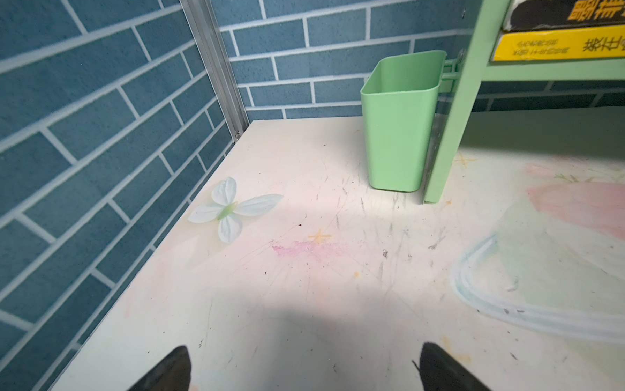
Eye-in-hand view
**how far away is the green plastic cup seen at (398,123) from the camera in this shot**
8.3in

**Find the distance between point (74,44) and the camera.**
9.7in

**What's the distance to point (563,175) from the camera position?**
10.1in

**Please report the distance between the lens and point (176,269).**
9.2in

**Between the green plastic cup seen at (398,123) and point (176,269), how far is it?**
10.0in

